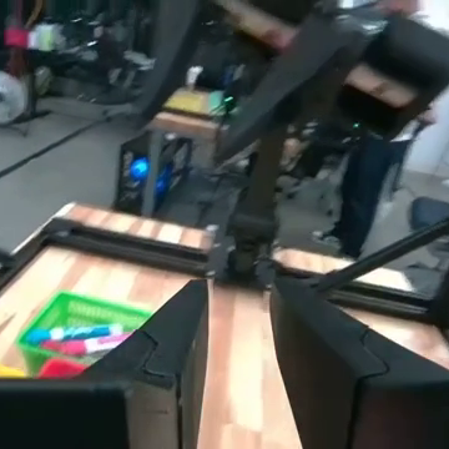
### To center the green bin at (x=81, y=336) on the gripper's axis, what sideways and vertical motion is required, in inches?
6.3 in to the left, 9.1 in down

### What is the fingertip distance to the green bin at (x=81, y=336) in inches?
16.6 in

